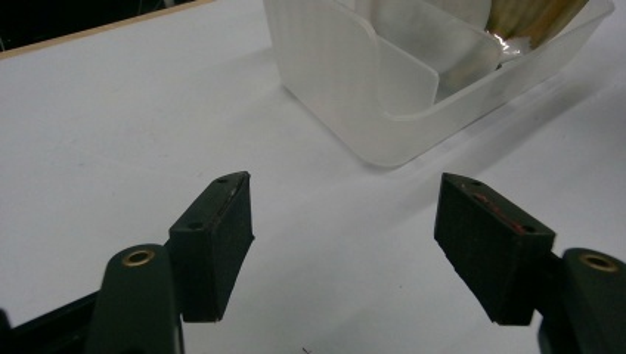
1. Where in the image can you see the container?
<332, 74>
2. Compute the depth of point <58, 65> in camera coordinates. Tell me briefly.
Along the camera's viewing axis, point <58, 65> is 28.2cm out.
